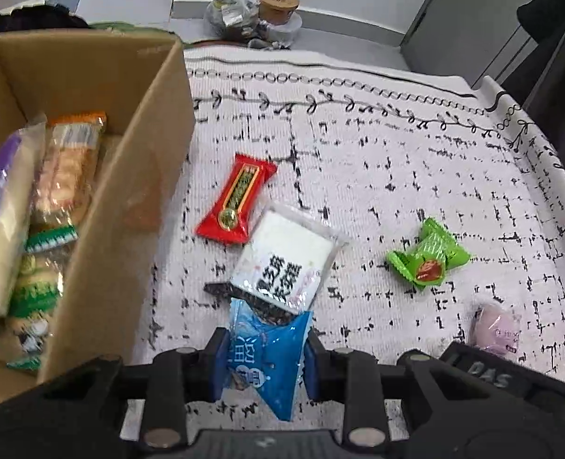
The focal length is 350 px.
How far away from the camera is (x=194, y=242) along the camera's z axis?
0.729 feet

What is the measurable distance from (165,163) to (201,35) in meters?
1.05

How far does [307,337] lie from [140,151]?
109mm

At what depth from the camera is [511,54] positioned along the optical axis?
2.474 ft

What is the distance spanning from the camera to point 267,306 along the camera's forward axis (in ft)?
0.62

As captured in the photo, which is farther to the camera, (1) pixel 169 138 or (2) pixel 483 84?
(2) pixel 483 84

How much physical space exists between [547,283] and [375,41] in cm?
128.6

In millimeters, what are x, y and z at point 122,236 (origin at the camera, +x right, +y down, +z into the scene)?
(-70, 2, 142)

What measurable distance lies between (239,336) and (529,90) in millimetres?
571

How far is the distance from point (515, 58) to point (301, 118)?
88.9 cm

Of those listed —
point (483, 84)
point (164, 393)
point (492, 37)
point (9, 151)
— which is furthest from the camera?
point (492, 37)

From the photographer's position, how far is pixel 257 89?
28.6cm

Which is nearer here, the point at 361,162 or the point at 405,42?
the point at 361,162

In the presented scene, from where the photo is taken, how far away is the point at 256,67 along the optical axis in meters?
0.30

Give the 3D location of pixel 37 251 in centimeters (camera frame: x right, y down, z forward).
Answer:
(-14.1, 1.0, 16.5)

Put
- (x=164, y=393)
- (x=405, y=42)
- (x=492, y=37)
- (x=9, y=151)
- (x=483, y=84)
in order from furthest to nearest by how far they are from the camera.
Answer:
(x=405, y=42), (x=492, y=37), (x=483, y=84), (x=9, y=151), (x=164, y=393)

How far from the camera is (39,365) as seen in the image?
0.15 meters

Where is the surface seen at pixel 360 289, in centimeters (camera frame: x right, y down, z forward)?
(5.2, 4.0, 22.8)

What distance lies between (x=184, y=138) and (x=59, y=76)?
106 mm

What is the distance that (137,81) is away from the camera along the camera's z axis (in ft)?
0.64

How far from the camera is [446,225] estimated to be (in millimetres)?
260

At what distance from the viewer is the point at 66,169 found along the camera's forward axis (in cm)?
19.3

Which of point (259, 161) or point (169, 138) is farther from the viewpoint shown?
point (259, 161)
